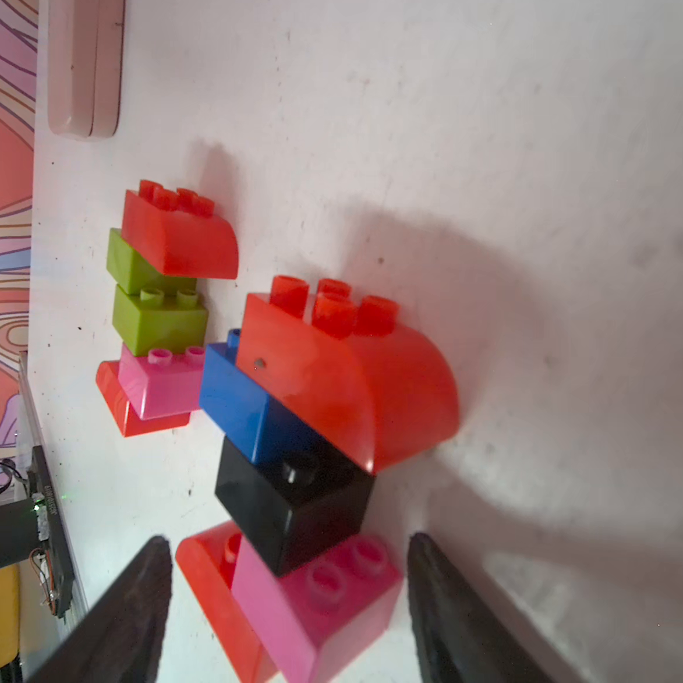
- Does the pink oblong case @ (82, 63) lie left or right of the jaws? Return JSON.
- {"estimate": "left"}
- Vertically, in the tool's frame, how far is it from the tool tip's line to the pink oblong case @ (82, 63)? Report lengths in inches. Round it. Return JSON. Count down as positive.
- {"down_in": -5}
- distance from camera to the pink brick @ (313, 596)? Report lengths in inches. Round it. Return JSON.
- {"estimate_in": 4}
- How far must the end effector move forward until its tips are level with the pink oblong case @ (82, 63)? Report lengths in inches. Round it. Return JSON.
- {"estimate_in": 9}
